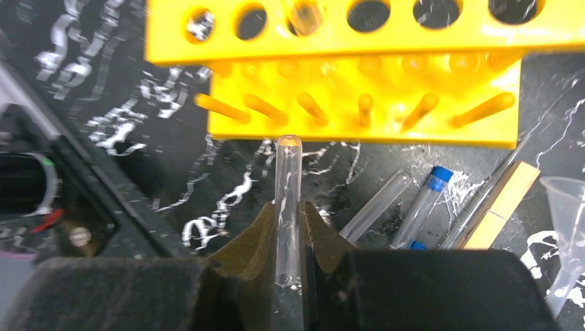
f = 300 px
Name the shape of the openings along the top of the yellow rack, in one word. Round
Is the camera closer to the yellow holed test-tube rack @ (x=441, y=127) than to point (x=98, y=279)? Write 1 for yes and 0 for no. 0
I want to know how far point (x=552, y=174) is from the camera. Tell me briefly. The distance from the camera to point (x=552, y=174) is 20.3 centimeters.
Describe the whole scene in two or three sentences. A yellow rack with holes and pegs stands on a black surface with white marbling, and a black gripper at the bottom of the view is around a clear tube. To the right lie more clear tubes, one with a blue cap, along with a yellow-orange block-like item and a translucent tapered container. Blurry dark objects are visible on the left.
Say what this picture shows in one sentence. A dark gripper holds a clear tube upright in front of a yellow test-tube rack on a black marbled surface.
